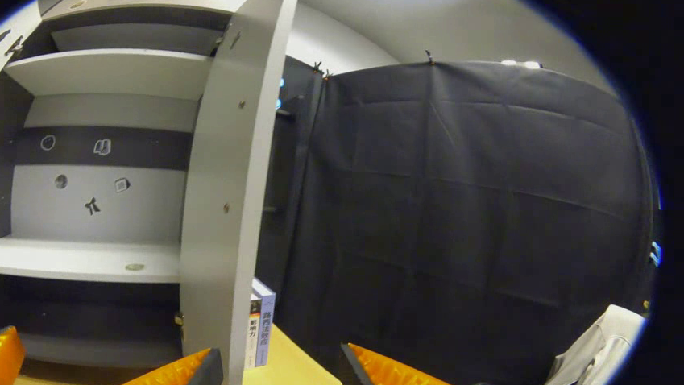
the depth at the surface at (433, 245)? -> approx. 92.3 cm
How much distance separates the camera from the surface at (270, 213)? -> approx. 117.4 cm
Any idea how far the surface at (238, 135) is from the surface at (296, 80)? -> approx. 126.6 cm
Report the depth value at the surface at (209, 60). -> approx. 38.0 cm
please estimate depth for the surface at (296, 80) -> approx. 127.8 cm
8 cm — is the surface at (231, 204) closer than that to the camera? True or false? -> false
